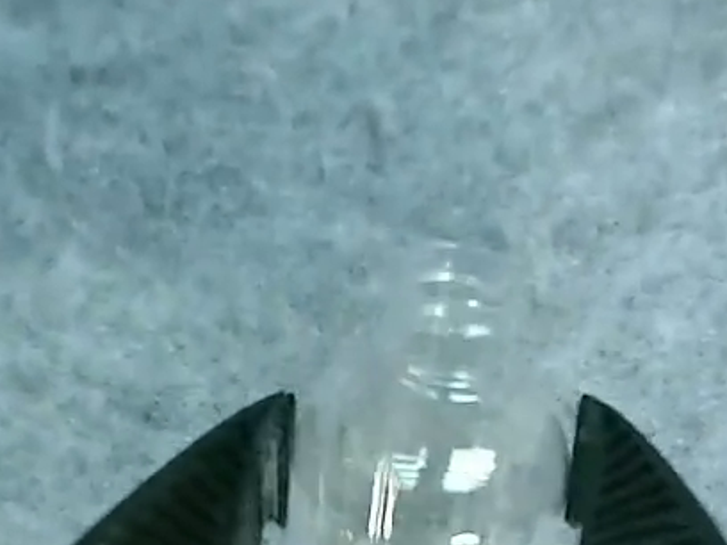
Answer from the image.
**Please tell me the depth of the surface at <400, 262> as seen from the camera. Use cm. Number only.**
13.6

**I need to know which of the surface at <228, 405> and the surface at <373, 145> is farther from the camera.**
surface at <228, 405>

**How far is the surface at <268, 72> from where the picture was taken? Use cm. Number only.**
12.5

